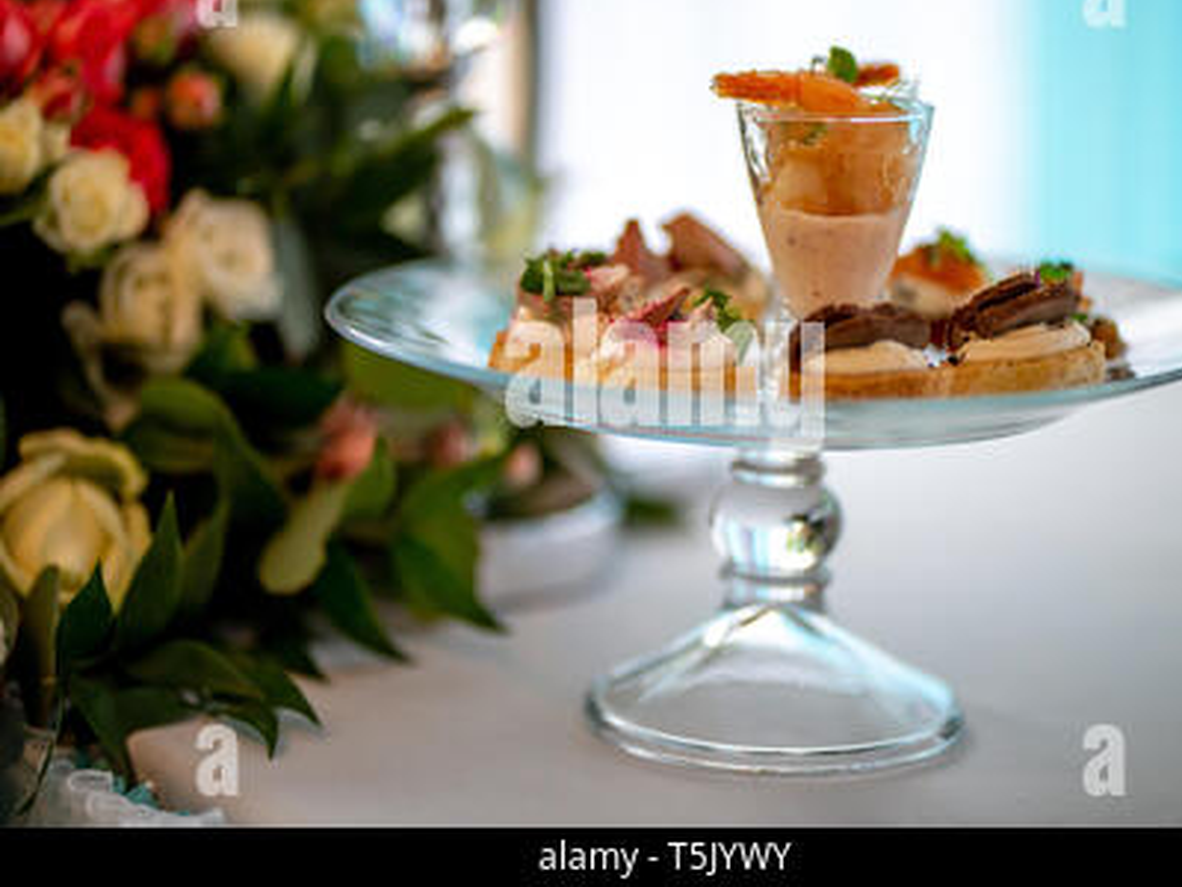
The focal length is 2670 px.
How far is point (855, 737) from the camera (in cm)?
79.5
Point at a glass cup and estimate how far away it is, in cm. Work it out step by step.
Location: (834, 196)
Endpoints: (808, 314), (849, 116)
Span in the image = √((849 - 808)² + (314 - 116)²) = 202 px
True span ≈ 6.0 cm
Distance from the camera = focal length × true span / span in the image = 2670 × 6.0 / 202 = 79.3 cm
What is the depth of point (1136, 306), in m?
0.873
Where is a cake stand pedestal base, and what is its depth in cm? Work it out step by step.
Location: (775, 654)
Endpoints: (746, 450), (793, 773)
Span in the image = √((793 - 746)² + (773 - 450)²) = 326 px
True span ≈ 9.9 cm
Distance from the camera = focal length × true span / span in the image = 2670 × 9.9 / 326 = 81.1 cm
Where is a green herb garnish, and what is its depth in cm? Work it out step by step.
Location: (559, 273)
Endpoints: (521, 285), (604, 261)
Span in the image = √((604 - 521)² + (285 - 261)²) = 86 px
True span ≈ 2.6 cm
Distance from the camera = focal length × true span / span in the image = 2670 × 2.6 / 86 = 80.7 cm
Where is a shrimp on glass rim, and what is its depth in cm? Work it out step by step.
Location: (811, 87)
Endpoints: (713, 90), (899, 78)
Span in the image = √((899 - 713)² + (90 - 78)²) = 186 px
True span ≈ 5.5 cm
Distance from the camera = focal length × true span / span in the image = 2670 × 5.5 / 186 = 79.0 cm
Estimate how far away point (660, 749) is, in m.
0.794
